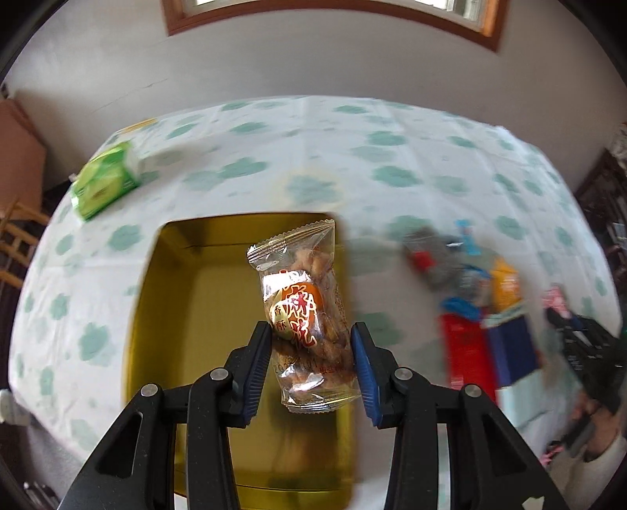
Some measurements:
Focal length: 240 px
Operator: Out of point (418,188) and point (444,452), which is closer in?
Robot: point (444,452)
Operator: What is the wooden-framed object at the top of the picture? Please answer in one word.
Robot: Window
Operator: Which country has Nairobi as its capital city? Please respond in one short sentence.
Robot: Nairobi is the capital city of Kenya.
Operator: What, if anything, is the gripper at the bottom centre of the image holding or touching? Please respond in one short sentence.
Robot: The gripper is holding a clear plastic packet containing brown pieces of food.
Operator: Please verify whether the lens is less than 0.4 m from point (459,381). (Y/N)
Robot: Y.
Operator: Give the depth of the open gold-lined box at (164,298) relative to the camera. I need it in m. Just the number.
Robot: 0.207
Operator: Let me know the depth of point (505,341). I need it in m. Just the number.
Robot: 0.155
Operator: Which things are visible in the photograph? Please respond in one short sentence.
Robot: A patterned tablecloth on a table, a gold box, several packaged items, a green packet, a window and black grippers are visible.
